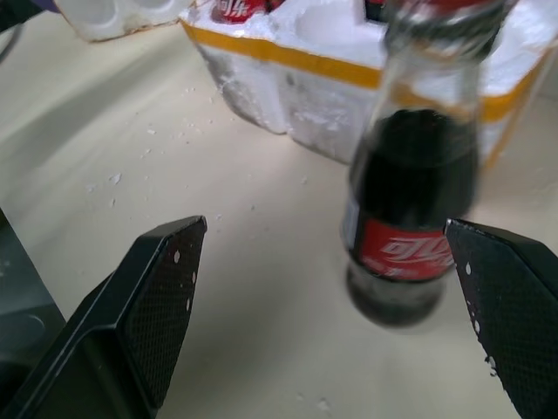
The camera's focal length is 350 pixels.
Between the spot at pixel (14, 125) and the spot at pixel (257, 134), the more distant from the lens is the spot at pixel (14, 125).
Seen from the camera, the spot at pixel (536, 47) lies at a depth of 7 inches.
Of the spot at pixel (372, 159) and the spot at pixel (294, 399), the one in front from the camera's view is the spot at pixel (372, 159).
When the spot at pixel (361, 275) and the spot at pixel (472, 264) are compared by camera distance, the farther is the spot at pixel (361, 275).
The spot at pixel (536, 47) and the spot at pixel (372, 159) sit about 5 inches from each other.
